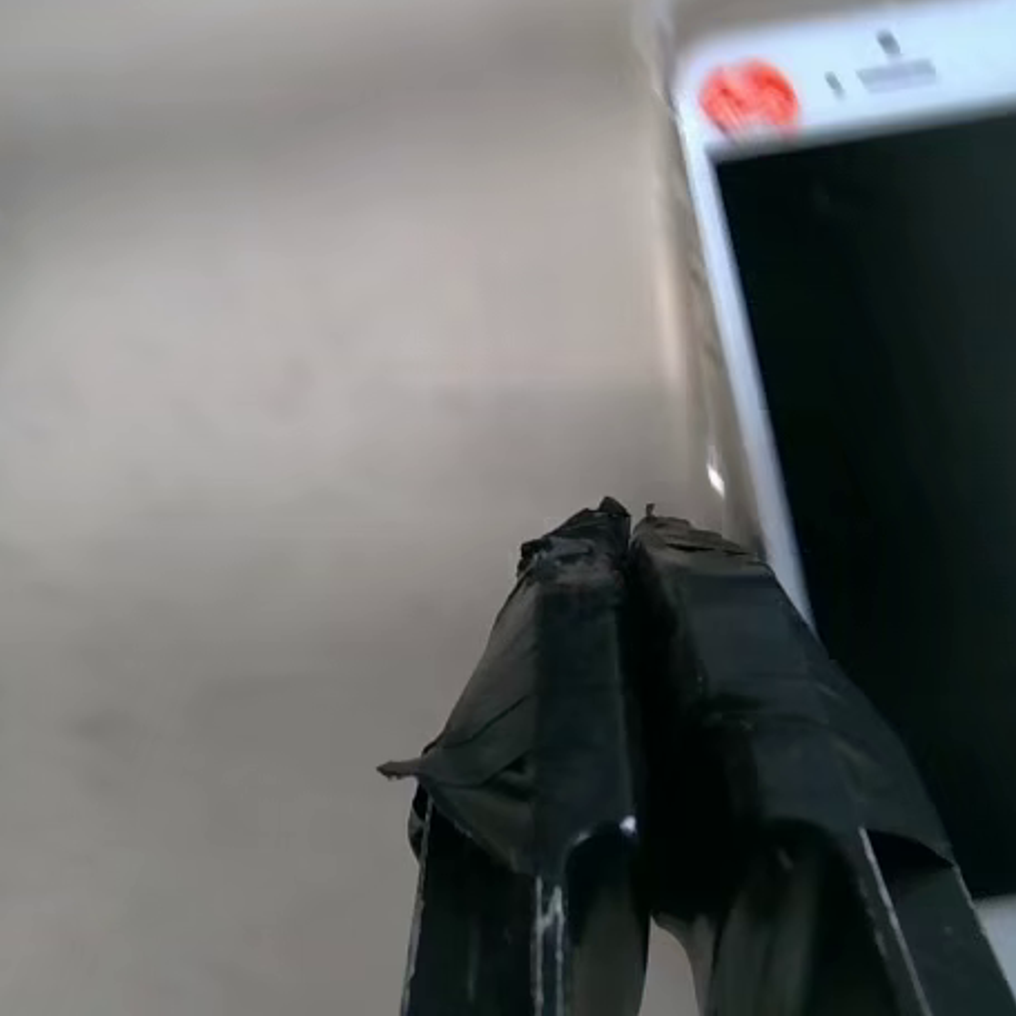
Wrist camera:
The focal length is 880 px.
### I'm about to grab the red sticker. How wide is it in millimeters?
13

